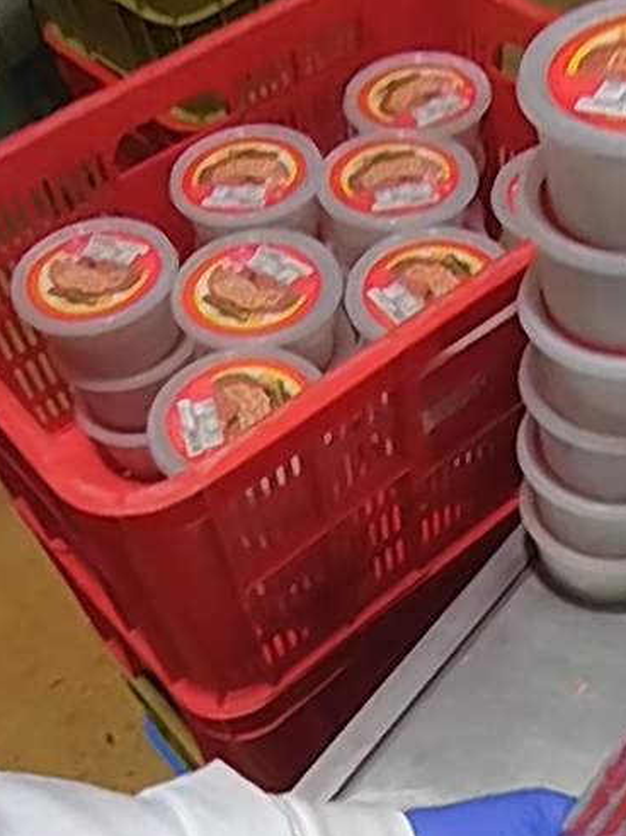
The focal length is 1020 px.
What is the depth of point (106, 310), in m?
0.723
